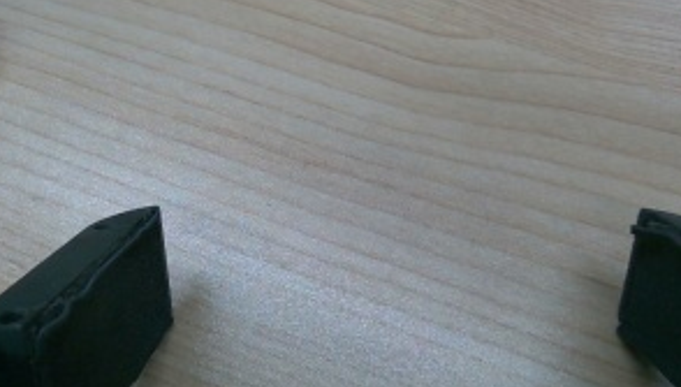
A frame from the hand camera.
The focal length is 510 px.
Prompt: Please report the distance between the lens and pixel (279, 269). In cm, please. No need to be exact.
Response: It's 10 cm away.

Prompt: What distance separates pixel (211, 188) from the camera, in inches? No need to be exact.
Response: 4 in or so.

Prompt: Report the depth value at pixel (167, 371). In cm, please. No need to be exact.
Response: Roughly 9 cm.

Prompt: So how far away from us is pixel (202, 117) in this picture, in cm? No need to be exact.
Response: Estimated at 12 cm.

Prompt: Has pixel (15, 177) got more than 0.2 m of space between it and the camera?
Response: No

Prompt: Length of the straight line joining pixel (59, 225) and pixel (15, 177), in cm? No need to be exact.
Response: roughly 2 cm

